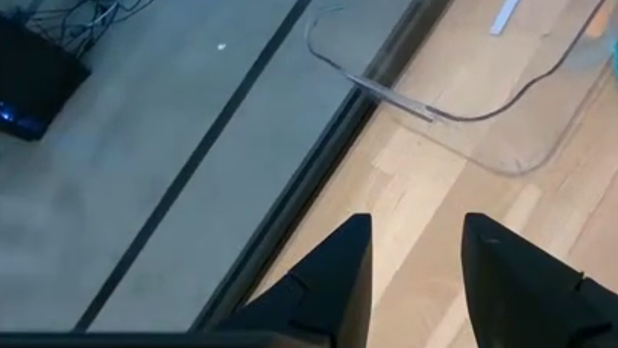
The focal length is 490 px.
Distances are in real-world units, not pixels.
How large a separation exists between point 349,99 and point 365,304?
1.085 ft

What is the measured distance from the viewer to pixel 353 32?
440mm

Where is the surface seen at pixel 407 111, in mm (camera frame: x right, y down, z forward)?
(81, -51, 393)

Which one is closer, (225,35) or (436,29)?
(436,29)

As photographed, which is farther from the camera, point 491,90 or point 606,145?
point 491,90

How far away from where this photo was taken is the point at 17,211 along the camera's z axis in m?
2.474

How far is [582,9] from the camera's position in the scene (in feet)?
1.124

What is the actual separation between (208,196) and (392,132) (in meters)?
1.456

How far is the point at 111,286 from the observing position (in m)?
1.896

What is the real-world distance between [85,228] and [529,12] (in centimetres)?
208.5

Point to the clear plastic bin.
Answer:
[491, 49]

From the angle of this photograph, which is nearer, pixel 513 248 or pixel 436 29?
pixel 513 248

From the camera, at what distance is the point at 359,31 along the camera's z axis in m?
0.437

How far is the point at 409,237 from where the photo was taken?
35.5cm

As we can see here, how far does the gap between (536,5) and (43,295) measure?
7.253 feet

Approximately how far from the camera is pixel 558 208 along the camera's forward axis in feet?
0.993

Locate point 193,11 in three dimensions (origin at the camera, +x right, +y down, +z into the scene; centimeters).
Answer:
(-52.6, -75.2, 233.1)

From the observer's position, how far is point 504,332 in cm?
7.7
